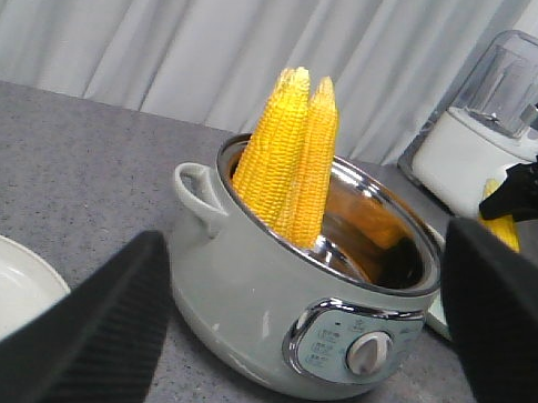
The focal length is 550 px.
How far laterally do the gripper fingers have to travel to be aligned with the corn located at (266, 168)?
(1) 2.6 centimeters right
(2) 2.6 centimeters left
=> (2) 2.6 centimeters left
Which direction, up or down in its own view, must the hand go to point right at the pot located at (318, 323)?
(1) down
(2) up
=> (1) down
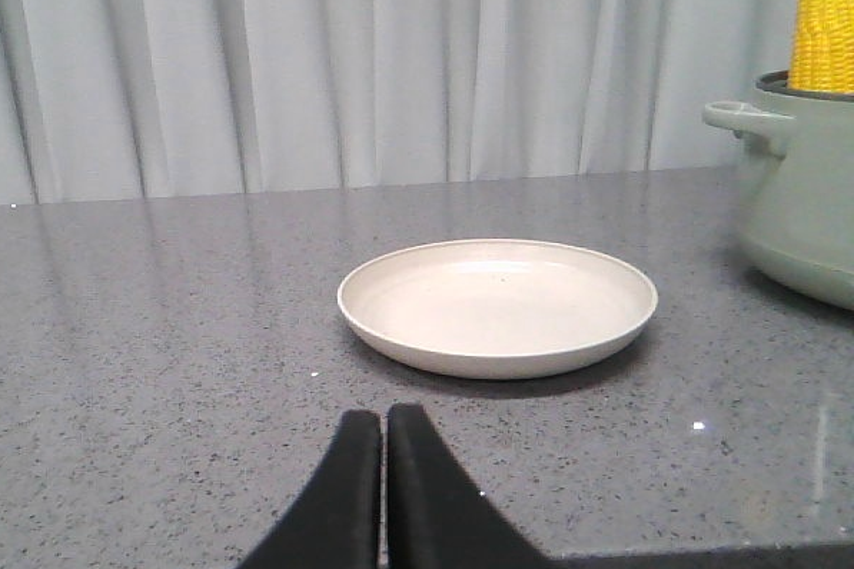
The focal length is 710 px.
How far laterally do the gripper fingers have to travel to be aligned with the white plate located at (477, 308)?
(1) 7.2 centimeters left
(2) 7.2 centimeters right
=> (2) 7.2 centimeters right
